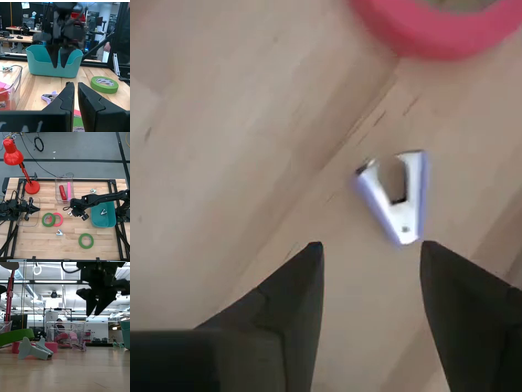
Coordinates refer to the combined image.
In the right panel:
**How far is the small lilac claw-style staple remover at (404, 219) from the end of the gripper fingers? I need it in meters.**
0.106

